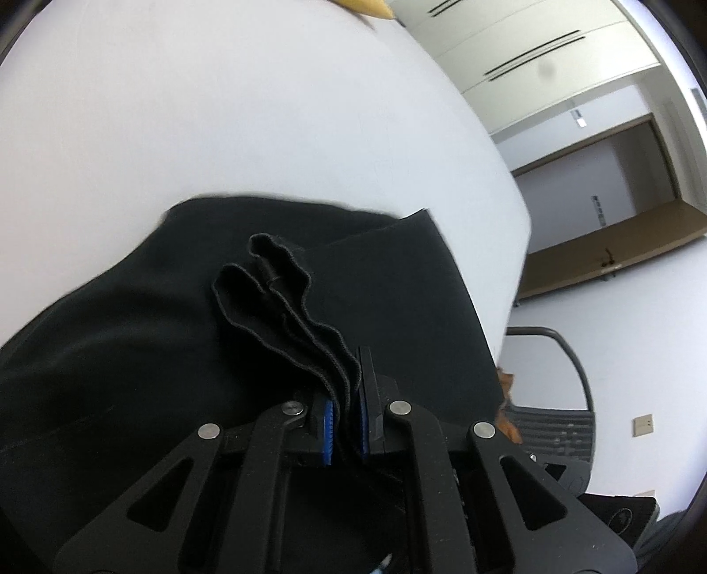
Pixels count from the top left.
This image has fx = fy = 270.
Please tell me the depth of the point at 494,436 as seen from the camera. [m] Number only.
0.063
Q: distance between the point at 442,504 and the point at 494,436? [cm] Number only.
3.1
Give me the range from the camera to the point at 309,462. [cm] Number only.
6.7
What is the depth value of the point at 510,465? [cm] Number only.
5.2
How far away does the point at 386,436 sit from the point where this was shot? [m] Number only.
0.071
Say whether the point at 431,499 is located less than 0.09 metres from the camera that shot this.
yep
